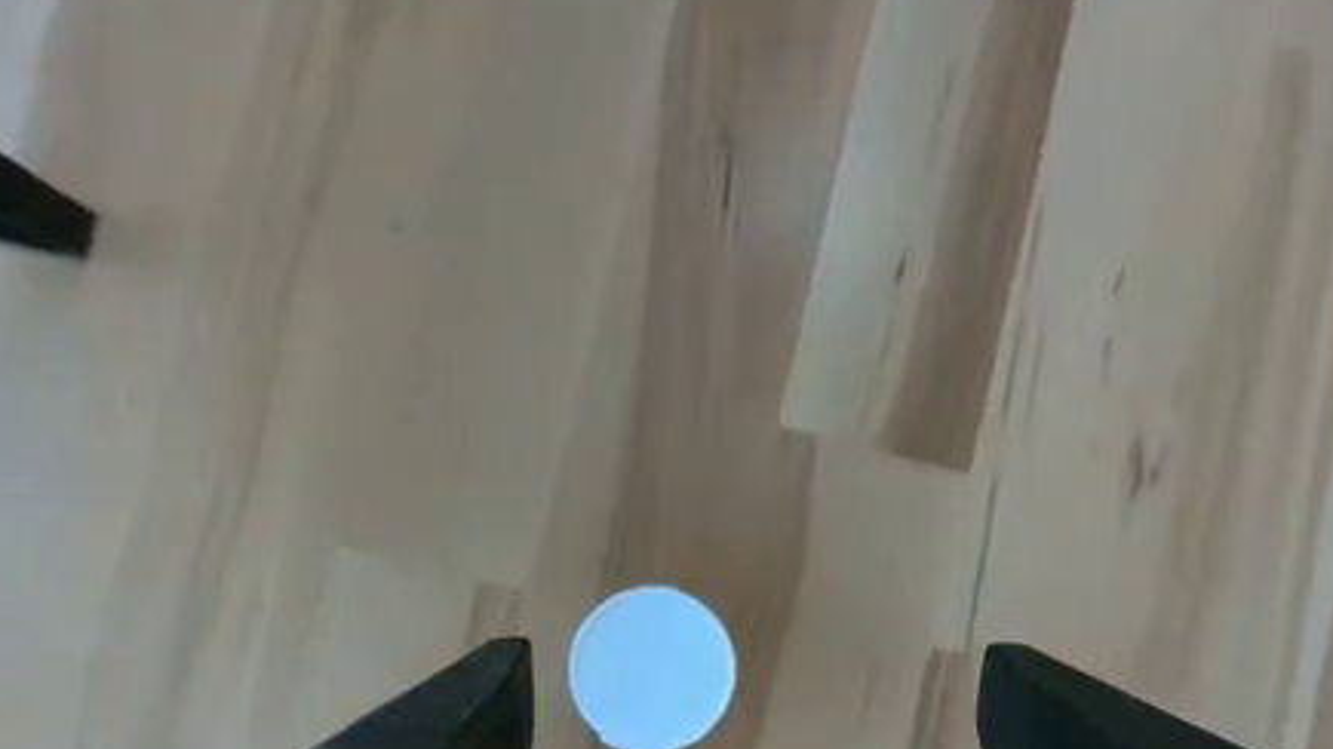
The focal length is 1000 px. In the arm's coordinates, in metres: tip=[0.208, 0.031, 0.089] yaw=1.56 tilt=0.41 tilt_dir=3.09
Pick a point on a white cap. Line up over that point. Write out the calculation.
White cap: pixel (655, 667)
Spot straight below the gripper: (748, 659)
Gap right in the picture ≈ -0.014 m
Gap up in the picture ≈ -0.001 m
Picture right, in the arm's axes = (cos(yaw), sin(yaw)) = (cos(1.56), sin(1.56)) = (0.011, 1.000)
Picture up, in the arm's axes = (-sin(yaw), cos(yaw)) = (-1.000, 0.011)
Move = gap right · picture right + gap up · picture up = -0.014 · (0.011, 1.000) + (-0.001) · (-1.000, 0.011) = (0.001, -0.014) m
Goal = tip + move = (0.208, 0.031) + (0.001, -0.014) = (0.209, 0.017) m
Distance to move = √(0.001² + (-0.014)²) = 0.014 m
Lined up before the move (within 0.02 m)? 0.014 < 0.02, so yes
